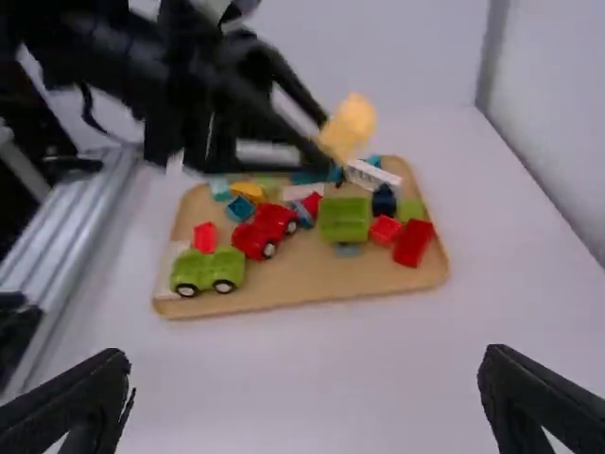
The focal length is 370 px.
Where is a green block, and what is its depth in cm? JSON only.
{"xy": [344, 219], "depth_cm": 48.9}
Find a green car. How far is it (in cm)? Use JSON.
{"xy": [210, 270], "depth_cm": 48.4}
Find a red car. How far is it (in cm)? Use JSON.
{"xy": [266, 231], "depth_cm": 51.0}
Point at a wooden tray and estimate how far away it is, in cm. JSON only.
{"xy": [320, 288], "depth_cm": 46.3}
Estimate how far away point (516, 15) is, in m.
0.573
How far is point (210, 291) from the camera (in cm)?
48.6
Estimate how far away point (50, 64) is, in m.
0.224
